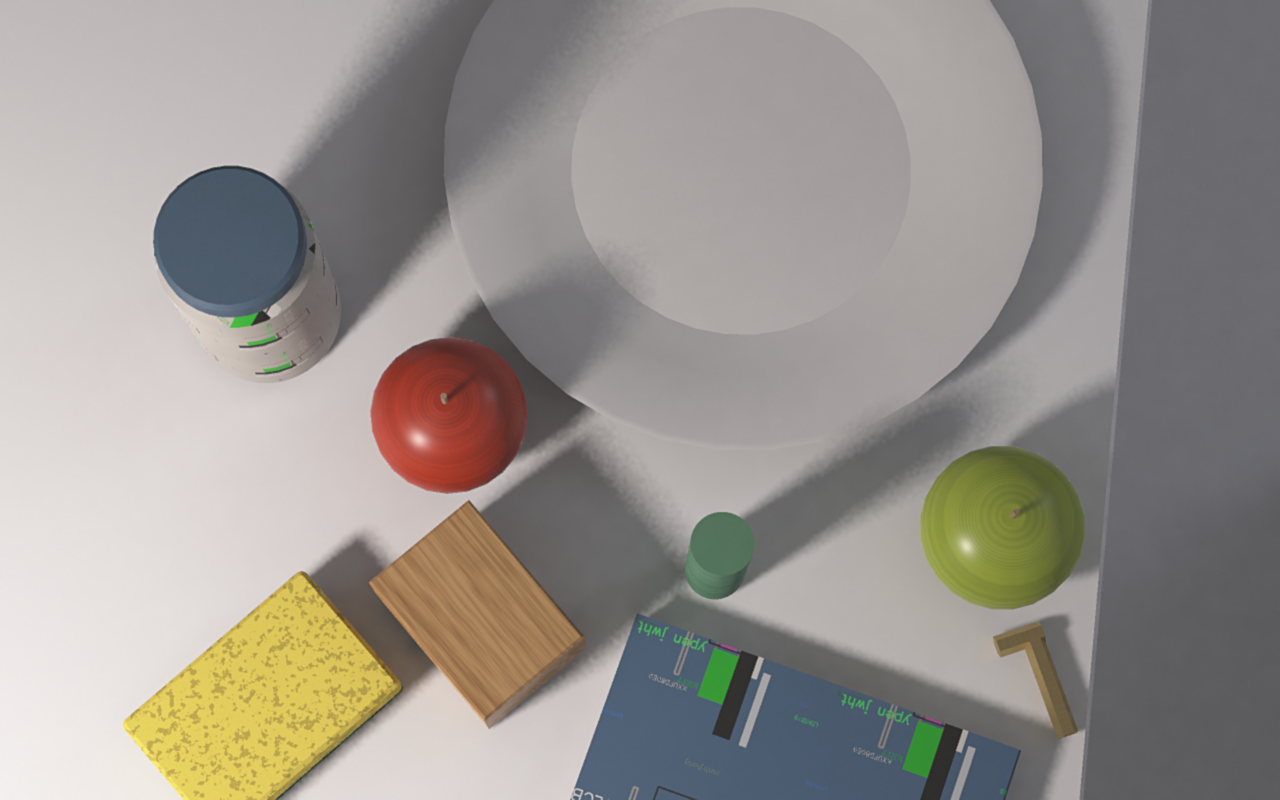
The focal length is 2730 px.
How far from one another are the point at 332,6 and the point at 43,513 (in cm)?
25.6

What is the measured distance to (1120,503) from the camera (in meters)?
2.063

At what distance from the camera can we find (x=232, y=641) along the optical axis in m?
1.127

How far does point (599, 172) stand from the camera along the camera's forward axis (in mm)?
1192

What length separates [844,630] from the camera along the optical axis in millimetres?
1158

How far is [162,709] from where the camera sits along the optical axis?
1121mm

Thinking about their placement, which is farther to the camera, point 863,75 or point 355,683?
point 863,75

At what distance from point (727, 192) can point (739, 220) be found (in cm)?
1.4

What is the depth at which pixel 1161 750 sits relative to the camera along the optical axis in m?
2.026

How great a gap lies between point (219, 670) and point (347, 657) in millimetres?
53

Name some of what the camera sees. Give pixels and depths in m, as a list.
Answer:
- hex key (1042, 672): 1.147 m
- block (479, 614): 1.112 m

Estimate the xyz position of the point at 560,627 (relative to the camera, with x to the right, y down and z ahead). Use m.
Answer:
(-0.032, 0.093, 1.112)

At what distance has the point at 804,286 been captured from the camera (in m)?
1.183

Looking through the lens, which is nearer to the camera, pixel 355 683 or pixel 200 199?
pixel 200 199

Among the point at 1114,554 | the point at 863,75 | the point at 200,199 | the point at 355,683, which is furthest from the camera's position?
the point at 1114,554

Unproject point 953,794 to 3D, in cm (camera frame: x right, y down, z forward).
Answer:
(13.0, 16.3, 112.9)

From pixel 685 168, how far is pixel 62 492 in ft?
0.993

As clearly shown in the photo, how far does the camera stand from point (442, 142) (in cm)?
119.8
